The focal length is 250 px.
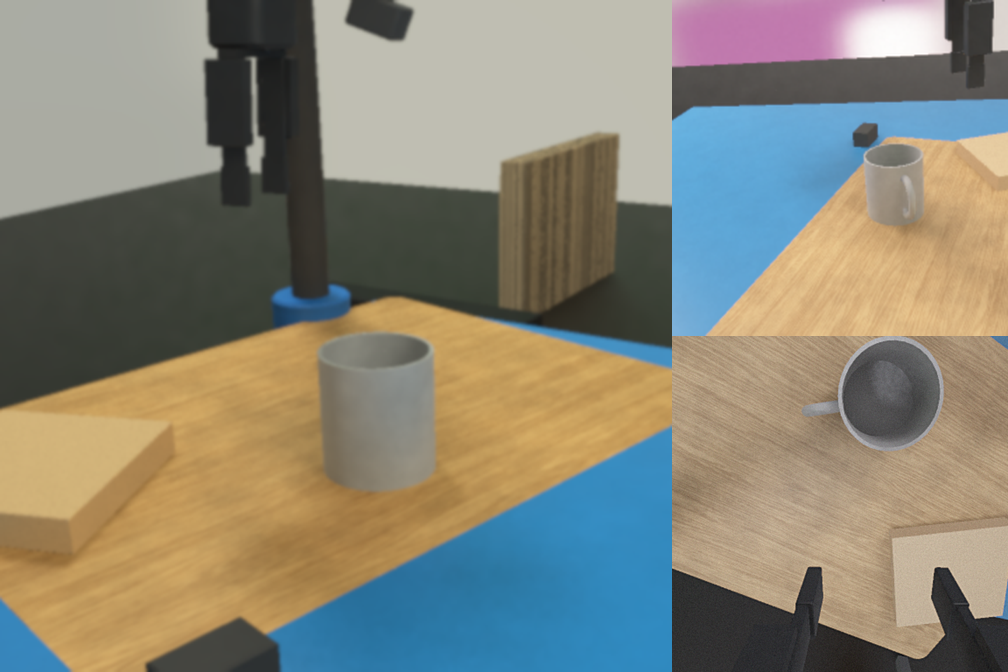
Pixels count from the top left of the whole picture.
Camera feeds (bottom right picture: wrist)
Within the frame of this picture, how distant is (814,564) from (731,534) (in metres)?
0.120

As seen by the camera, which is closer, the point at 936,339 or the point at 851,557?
the point at 936,339

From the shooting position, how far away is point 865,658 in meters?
1.439

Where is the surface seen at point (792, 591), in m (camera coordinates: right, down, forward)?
(-0.071, 0.133, 0.387)

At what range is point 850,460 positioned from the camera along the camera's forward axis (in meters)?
0.313

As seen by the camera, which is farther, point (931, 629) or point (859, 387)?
point (931, 629)

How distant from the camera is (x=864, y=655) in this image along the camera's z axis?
1429 mm

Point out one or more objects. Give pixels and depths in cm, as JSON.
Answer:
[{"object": "mug", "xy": [887, 394], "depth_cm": 28.0}, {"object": "box", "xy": [964, 555], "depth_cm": 32.8}]

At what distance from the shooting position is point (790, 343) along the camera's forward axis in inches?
10.62

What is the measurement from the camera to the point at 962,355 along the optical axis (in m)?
0.267

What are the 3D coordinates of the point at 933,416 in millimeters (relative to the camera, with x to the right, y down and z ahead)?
(79, -74, 208)

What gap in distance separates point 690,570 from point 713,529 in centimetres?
7.8

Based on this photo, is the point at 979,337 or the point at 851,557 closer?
the point at 979,337

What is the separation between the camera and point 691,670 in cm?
148.5

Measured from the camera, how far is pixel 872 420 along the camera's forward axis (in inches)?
11.45

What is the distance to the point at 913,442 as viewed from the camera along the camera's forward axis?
212mm

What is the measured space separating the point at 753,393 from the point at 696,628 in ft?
4.853

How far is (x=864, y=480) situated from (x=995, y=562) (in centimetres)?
21.3
